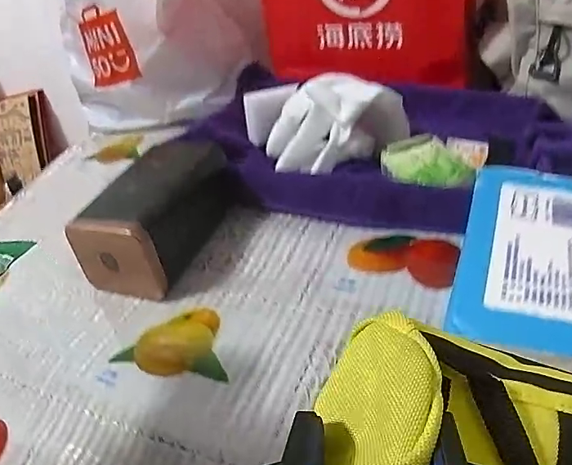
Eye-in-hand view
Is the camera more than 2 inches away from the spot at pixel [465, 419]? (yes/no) yes
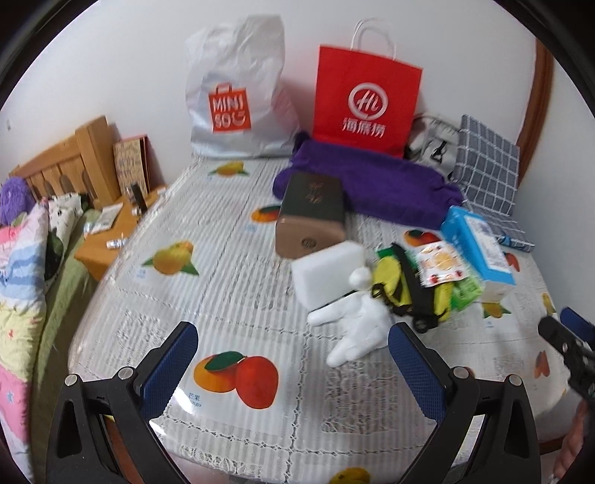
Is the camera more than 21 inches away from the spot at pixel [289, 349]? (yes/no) no
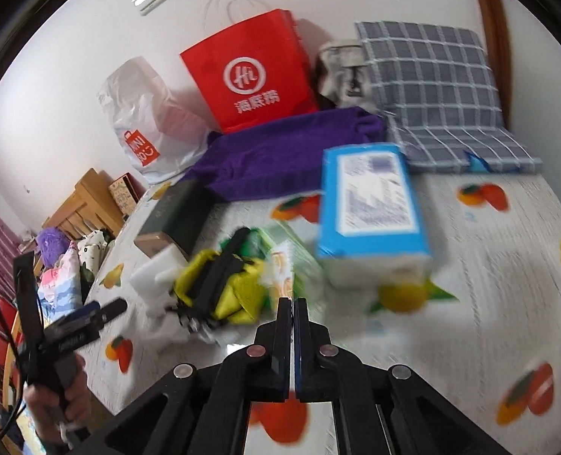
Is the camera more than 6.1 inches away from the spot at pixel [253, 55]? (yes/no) yes
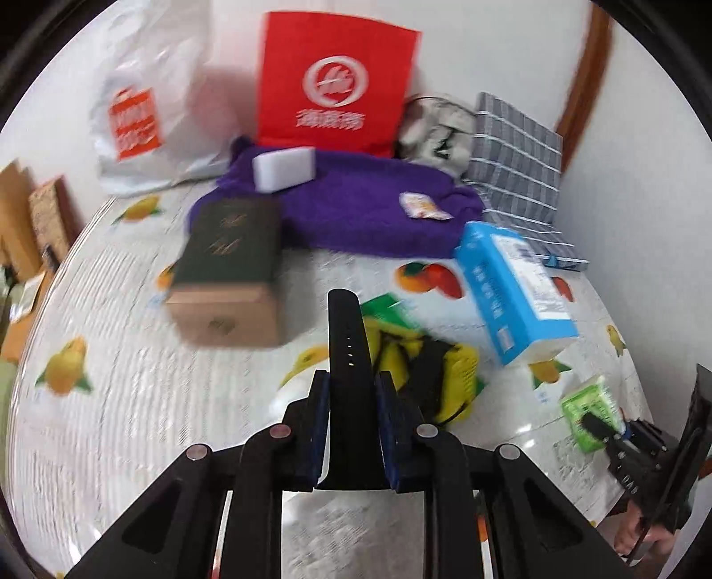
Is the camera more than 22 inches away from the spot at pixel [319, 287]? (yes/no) no
